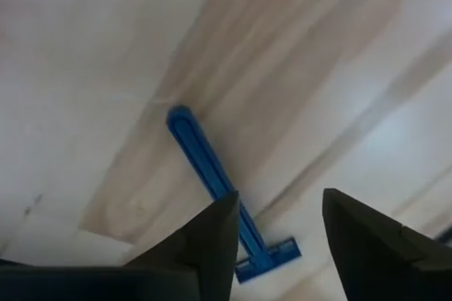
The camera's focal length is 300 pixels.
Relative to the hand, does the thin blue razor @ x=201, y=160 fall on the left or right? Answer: left
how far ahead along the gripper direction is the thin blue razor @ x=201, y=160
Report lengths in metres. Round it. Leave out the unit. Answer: 0.02
